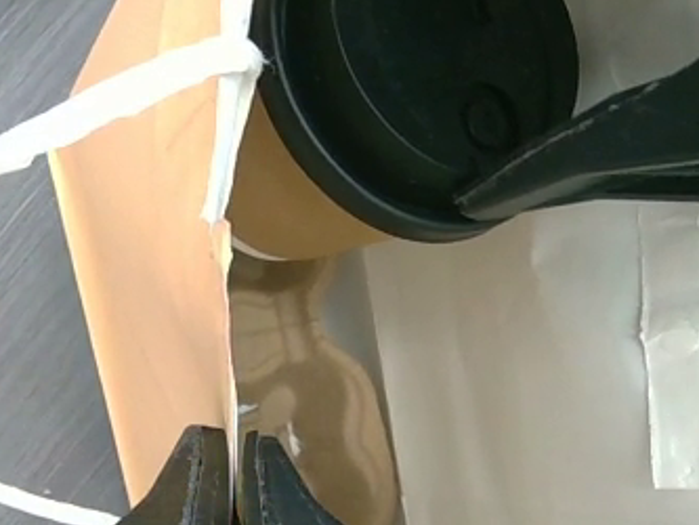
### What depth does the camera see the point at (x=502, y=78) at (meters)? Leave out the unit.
0.203

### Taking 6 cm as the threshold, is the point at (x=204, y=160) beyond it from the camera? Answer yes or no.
Yes

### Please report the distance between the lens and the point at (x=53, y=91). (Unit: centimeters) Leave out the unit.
45.0

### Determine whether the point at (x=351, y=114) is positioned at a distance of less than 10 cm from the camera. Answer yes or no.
No

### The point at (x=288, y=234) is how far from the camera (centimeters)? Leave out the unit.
23.4

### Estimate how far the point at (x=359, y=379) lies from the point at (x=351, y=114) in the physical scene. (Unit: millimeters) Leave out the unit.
186

